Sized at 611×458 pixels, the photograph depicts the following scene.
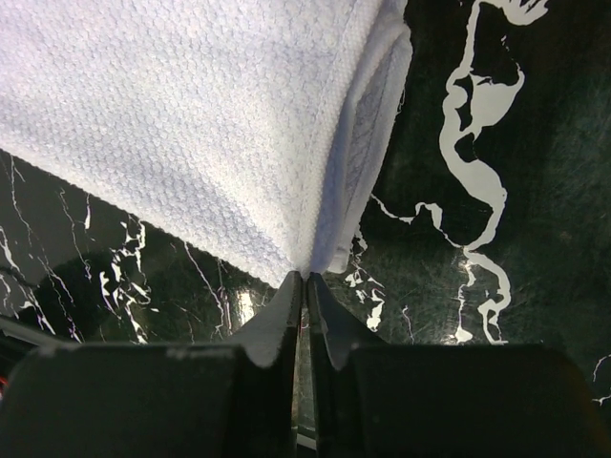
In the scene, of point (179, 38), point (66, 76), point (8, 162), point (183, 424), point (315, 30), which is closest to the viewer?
point (183, 424)

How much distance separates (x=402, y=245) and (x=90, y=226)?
0.648 ft

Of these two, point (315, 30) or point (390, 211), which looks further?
point (390, 211)

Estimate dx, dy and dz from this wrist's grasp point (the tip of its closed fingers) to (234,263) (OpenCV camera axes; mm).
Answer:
(-31, -6, 15)

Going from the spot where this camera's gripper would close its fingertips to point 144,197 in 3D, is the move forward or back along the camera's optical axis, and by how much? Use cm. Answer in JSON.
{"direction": "forward", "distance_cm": 2.0}

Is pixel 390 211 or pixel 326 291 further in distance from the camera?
pixel 390 211

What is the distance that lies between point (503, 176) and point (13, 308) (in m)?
0.404

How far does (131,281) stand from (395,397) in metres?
0.242

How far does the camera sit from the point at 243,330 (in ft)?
0.296

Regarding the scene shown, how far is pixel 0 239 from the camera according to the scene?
0.956 ft

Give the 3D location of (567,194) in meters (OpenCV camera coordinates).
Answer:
(0.088, -0.013, 0.125)

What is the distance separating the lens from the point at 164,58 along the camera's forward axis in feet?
0.481

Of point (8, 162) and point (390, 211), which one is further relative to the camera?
point (8, 162)

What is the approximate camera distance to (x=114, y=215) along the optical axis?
0.224 metres

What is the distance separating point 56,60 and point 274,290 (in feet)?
0.479

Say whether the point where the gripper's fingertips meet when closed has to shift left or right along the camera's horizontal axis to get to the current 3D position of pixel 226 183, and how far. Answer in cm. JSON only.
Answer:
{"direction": "left", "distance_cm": 3.2}

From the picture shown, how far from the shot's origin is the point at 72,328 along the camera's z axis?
30.7cm

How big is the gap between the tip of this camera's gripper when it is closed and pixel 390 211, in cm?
4.5

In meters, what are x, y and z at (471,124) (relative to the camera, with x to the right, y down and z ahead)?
(0.056, -0.037, 0.128)

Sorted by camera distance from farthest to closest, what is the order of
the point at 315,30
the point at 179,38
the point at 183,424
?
the point at 179,38, the point at 315,30, the point at 183,424

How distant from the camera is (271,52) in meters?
0.127

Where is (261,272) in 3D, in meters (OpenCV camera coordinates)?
(-0.020, 0.017, 0.159)

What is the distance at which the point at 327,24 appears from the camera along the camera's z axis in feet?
0.380

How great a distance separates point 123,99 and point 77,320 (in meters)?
0.214

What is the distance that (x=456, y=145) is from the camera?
0.133m

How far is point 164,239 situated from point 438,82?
16.5cm

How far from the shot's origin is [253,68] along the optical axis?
0.133 metres
